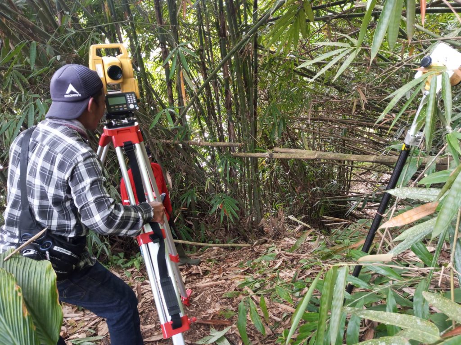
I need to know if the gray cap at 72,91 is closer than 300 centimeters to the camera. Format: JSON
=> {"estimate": true}
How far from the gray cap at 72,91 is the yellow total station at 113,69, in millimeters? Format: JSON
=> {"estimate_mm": 200}
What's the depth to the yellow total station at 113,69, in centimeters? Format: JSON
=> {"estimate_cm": 156}
